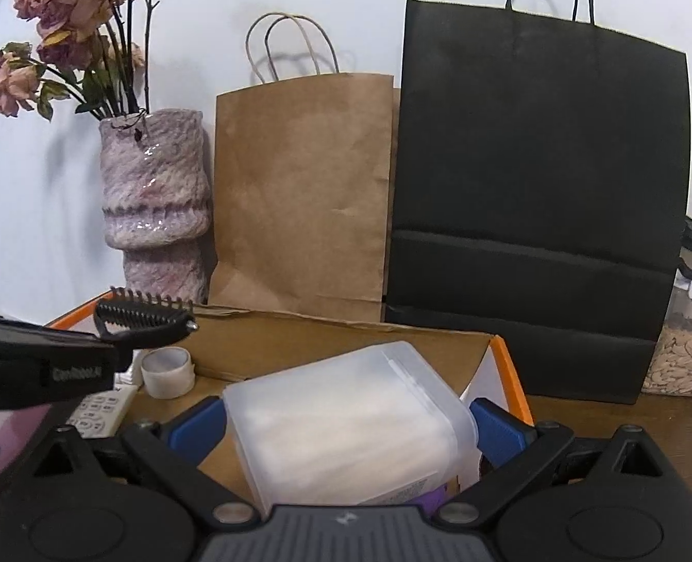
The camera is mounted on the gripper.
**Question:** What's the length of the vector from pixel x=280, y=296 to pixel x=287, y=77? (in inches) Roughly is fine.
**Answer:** 10 in

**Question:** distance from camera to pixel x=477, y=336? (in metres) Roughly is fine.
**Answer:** 0.25 m

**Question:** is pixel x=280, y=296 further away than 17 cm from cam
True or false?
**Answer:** true

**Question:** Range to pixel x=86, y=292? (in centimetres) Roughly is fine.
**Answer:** 60 cm

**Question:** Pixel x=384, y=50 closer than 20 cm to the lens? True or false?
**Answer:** false

